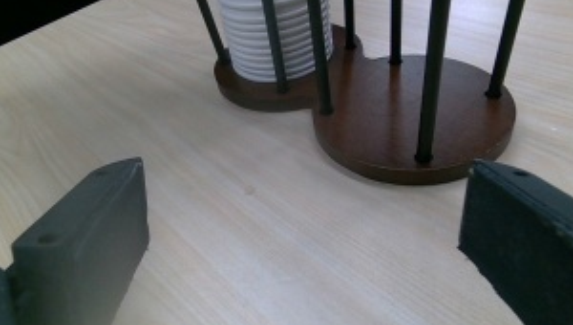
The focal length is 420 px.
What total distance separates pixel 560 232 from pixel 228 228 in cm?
15.4

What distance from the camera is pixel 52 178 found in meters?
0.256

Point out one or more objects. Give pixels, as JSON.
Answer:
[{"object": "empty ring", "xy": [398, 117]}]

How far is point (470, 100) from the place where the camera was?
229 millimetres

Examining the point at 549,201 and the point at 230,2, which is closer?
the point at 549,201

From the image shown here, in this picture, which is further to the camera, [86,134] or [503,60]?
[86,134]

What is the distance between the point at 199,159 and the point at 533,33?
9.42 inches

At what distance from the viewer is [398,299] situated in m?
0.165

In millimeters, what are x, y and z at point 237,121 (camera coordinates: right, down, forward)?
(-32, -27, 267)

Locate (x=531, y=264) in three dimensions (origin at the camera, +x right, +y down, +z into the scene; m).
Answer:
(0.045, 0.019, 0.078)

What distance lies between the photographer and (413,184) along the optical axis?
20.4cm

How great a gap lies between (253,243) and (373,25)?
0.719ft

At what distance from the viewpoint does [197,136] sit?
0.864ft

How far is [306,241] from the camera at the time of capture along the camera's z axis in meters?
0.191

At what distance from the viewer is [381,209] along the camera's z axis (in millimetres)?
198

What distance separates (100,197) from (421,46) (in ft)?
0.887

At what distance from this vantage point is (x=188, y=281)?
0.607ft

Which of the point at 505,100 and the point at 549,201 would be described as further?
the point at 505,100
